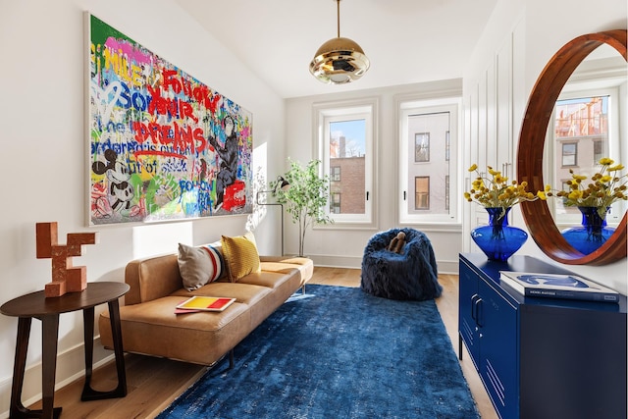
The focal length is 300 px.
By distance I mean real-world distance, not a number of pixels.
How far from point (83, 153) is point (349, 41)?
6.89 feet

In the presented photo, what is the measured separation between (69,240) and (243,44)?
2660 millimetres

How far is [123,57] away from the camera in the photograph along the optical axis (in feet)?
6.59

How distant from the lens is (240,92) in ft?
11.8

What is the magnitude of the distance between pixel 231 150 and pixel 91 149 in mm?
1565

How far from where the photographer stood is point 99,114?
1.87 meters

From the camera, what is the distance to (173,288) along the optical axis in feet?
7.27

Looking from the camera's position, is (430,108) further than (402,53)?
Yes

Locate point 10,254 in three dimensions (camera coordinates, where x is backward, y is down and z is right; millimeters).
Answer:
(-1457, 220, -1481)

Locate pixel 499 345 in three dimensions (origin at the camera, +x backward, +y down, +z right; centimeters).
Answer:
(-116, 53, 72)

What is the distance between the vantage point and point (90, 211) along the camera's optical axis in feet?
5.98

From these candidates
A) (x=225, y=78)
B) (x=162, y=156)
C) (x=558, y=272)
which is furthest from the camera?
(x=225, y=78)

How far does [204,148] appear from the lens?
283 centimetres

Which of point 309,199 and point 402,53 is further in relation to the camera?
point 309,199

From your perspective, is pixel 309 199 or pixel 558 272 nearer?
pixel 558 272

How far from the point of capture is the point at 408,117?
4.61 m

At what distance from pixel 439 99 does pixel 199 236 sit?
12.1ft

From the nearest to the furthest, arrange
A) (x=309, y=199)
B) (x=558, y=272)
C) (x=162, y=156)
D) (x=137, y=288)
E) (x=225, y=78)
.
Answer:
(x=558, y=272)
(x=137, y=288)
(x=162, y=156)
(x=225, y=78)
(x=309, y=199)

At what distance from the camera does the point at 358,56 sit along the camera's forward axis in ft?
8.09

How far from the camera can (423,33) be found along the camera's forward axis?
3.08 metres

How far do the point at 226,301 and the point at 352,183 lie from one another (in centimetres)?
329

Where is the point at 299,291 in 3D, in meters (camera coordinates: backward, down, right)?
(-3.45, 0.95, -0.16)

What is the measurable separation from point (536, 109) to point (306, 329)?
7.09 ft
